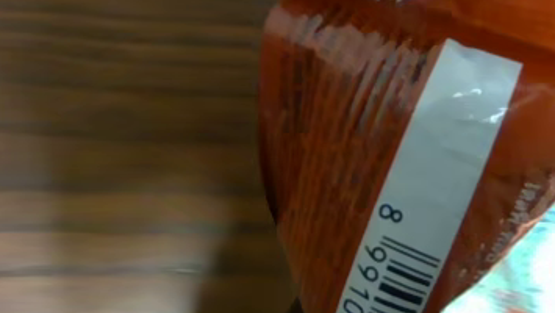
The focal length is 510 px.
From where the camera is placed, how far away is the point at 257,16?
129 mm

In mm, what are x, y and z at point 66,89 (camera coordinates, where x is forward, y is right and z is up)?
(123, -48, 16)

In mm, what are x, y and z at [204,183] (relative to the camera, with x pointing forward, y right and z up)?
(132, -18, -7)

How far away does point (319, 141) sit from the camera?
0.060 m

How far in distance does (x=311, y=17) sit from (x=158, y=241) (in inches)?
3.41

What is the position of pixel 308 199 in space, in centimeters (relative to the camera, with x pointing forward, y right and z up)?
(6.2, 0.4, -0.5)

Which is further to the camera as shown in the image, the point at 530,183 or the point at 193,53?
the point at 193,53

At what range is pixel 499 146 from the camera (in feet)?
0.169

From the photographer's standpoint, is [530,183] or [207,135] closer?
[530,183]

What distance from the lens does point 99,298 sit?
0.429 feet

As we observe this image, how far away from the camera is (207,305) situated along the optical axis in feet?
0.445

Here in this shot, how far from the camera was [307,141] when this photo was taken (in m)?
0.062

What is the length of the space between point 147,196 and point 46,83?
3.4 cm

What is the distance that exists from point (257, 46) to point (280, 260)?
5.6 cm

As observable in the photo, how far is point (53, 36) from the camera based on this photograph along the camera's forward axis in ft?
0.399

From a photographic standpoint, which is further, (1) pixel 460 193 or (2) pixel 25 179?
(2) pixel 25 179

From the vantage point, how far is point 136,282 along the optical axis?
0.432ft

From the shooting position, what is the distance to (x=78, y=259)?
129 millimetres

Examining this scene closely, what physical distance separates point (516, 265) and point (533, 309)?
1.3cm

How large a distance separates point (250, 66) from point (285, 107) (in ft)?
0.226

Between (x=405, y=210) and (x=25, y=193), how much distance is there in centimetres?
9.9
